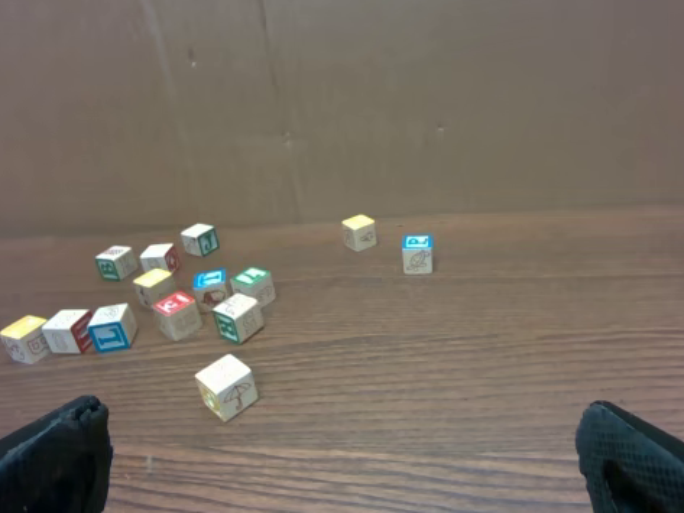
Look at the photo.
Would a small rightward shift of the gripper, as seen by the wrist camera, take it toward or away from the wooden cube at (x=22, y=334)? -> Away from
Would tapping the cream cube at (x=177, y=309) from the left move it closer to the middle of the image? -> Yes
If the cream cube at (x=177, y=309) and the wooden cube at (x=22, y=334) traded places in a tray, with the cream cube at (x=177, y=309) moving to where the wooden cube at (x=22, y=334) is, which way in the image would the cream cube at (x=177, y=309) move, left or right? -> Left
